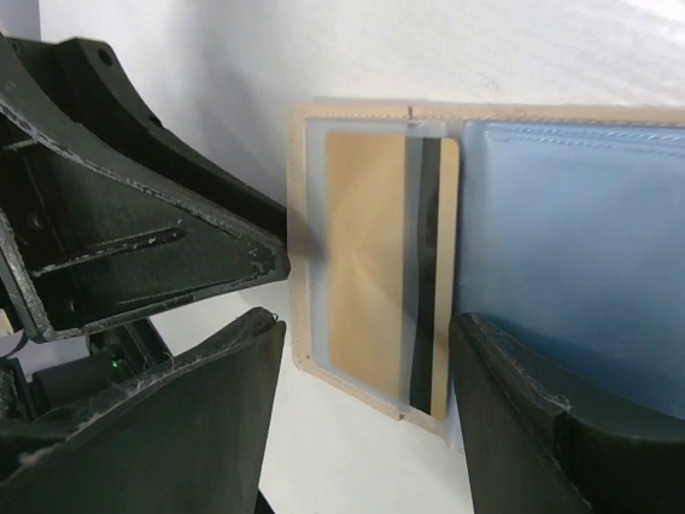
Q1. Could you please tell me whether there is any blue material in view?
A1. Yes, there is blue material on the right side of the photo.

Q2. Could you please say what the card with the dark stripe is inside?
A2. The card is inside a clear plastic pocket with a tan border.

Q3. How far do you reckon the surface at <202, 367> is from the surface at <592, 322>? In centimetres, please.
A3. 8.9 centimetres.

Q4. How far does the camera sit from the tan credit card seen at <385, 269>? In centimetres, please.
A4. 17.0 centimetres.

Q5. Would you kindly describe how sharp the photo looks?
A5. Slightly soft and grainy.

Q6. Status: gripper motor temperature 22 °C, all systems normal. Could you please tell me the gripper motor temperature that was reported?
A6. The reported gripper motor temperature is 22 °C.

